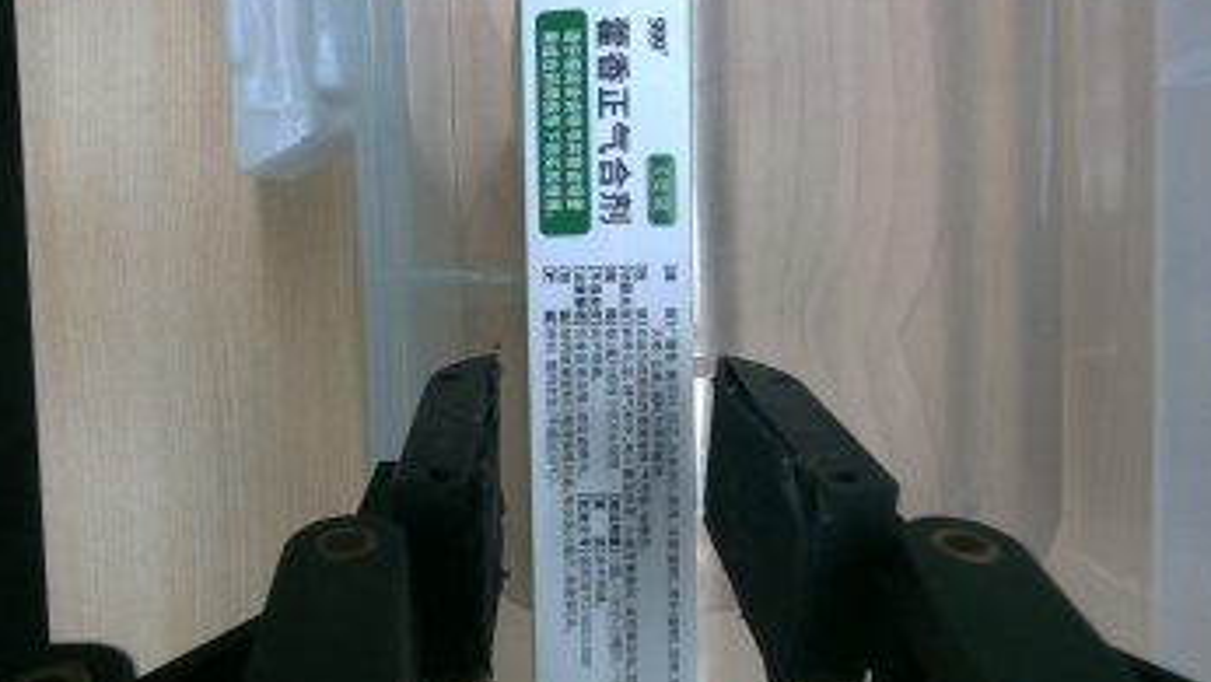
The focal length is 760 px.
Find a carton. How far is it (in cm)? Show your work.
Position in the image: (607, 386)
Edge pixels: (531, 379), (692, 375)
Apparent span = sqrt((692 - 531)^2 + (379 - 375)^2) = 161 px
True span ≈ 2.7 cm
Depth = focal length * true span / apparent span = 760 * 2.7 / 161 = 12.7 cm
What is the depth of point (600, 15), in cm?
12.2
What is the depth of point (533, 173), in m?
0.124
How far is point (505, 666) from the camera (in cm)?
22.4
